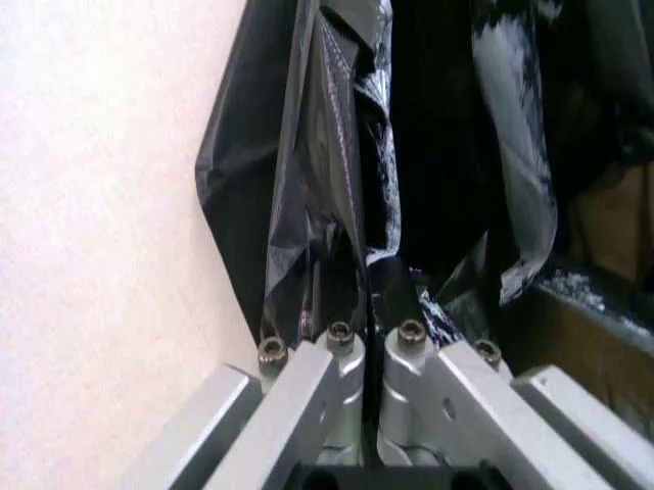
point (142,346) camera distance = 27cm
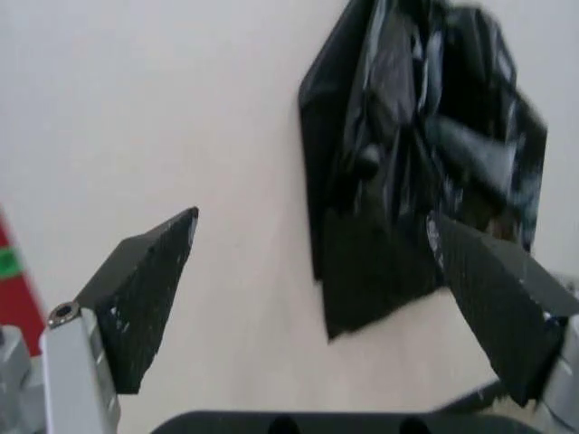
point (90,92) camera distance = 36cm
